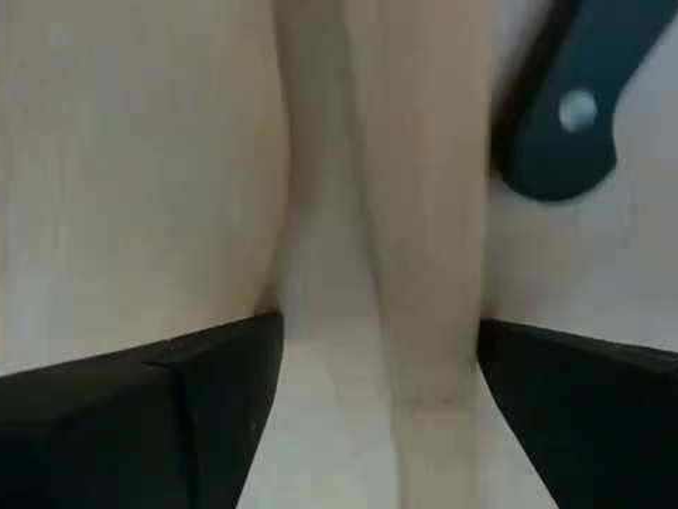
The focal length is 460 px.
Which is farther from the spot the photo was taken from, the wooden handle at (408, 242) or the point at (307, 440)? point at (307, 440)
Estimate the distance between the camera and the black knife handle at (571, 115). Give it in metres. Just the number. 0.080
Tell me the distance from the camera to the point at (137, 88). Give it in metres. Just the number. 0.080
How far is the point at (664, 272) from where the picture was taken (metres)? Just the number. 0.096
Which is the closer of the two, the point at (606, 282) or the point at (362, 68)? point at (362, 68)
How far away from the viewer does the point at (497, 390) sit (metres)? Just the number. 0.093
